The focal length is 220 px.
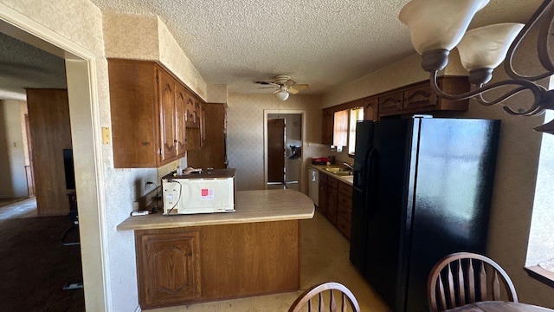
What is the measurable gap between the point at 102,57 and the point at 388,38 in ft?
7.56

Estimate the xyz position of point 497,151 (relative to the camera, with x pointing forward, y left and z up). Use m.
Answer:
(1.83, -1.87, 0.04)

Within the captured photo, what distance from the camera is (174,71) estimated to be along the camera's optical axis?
1926 mm

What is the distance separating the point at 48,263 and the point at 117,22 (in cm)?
297

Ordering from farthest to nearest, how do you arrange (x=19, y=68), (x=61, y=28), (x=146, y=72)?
(x=19, y=68) → (x=146, y=72) → (x=61, y=28)

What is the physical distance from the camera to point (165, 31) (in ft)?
5.64

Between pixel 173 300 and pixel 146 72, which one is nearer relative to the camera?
pixel 146 72

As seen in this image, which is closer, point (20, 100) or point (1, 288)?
point (1, 288)

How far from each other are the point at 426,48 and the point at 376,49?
1745 millimetres

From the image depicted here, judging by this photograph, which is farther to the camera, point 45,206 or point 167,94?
point 45,206

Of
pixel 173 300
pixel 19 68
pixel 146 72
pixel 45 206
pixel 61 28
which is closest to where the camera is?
pixel 61 28

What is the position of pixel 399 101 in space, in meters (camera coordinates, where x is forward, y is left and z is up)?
(2.56, -1.46, 0.64)

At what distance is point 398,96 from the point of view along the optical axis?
258 centimetres

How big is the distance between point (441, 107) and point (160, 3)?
8.19ft

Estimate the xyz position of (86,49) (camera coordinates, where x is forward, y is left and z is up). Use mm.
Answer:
(1360, 1200, 670)

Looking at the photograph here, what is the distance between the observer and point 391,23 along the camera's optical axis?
168 cm

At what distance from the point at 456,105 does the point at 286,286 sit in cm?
245

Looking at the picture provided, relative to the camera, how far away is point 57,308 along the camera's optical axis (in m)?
1.97

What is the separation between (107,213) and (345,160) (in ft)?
12.0

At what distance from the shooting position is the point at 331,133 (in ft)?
14.6

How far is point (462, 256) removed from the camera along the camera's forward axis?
4.21 ft

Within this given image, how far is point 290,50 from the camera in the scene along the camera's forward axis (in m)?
2.25

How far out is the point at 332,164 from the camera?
15.2ft
